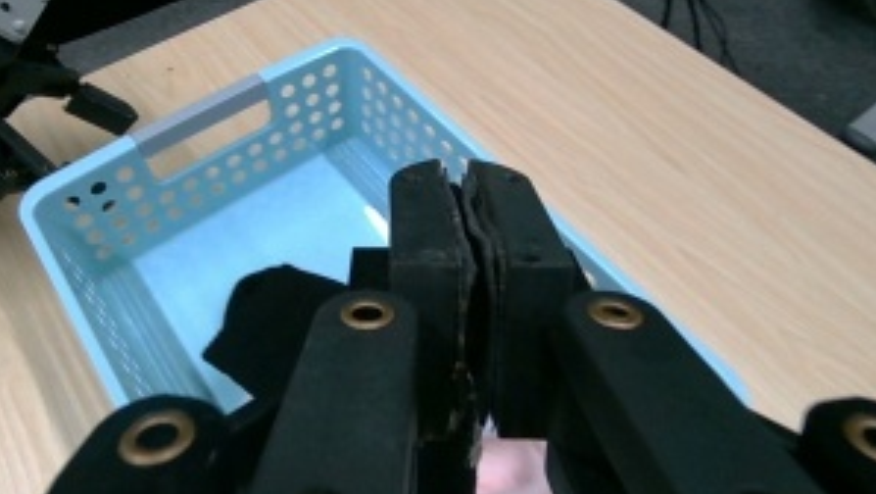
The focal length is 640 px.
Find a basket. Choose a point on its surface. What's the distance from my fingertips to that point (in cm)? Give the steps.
Where the fingertips would meet: pixel (449, 210), depth ≈ 11.2 cm
Basket: pixel (151, 239), depth ≈ 38.6 cm
Ahead = object depth - fingertip depth = 38.6 - 11.2 = 27.4 cm
Right of the fingertips ≈ -15.9 cm
Down from the fingertips ≈ 3.4 cm
Distance = √(ahead² + right² + down²) = √(27.4² + (-15.9)² + 3.4²) = 31.9 cm
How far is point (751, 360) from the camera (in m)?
0.358
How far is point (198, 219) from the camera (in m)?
0.401
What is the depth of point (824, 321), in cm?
37.3
